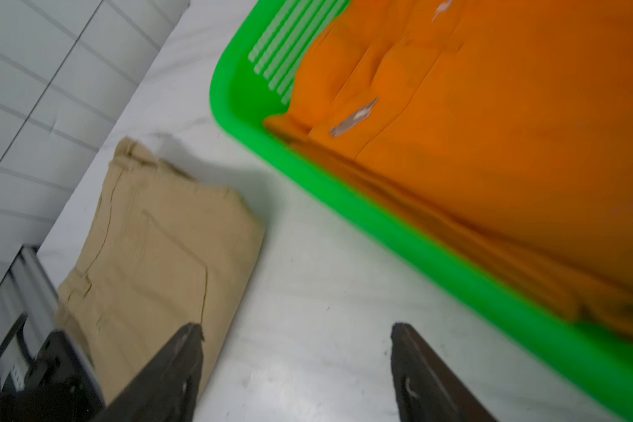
(1) Shift needed to aim at the green basket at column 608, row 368, excluding any forward motion? [mm] Roughly is fine. Leave out the unit. Positive means right and up.
Solution: (116, -19)
